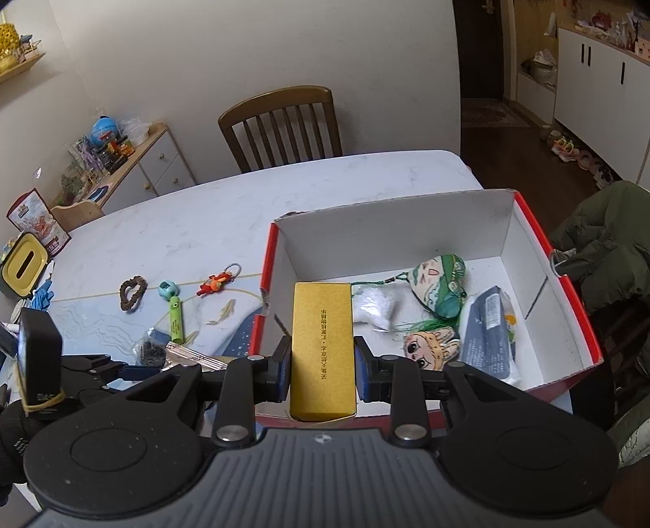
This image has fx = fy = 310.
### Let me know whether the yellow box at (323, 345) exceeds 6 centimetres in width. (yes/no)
No

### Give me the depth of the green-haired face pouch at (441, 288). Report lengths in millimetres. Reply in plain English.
The distance between the lens and the green-haired face pouch at (441, 288) is 307 millimetres.

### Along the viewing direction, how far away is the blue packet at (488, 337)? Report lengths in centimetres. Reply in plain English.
The range from the camera to the blue packet at (488, 337) is 24.7 centimetres.

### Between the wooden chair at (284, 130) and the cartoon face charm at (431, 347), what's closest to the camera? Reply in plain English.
Looking at the wooden chair at (284, 130) and the cartoon face charm at (431, 347), what sits nearer the lens is the cartoon face charm.

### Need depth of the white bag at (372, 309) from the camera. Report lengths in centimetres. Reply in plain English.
The depth of the white bag at (372, 309) is 32.8 centimetres.

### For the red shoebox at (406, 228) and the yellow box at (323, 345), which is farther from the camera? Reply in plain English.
From the camera's viewpoint, the farther of the red shoebox at (406, 228) and the yellow box at (323, 345) is the red shoebox.

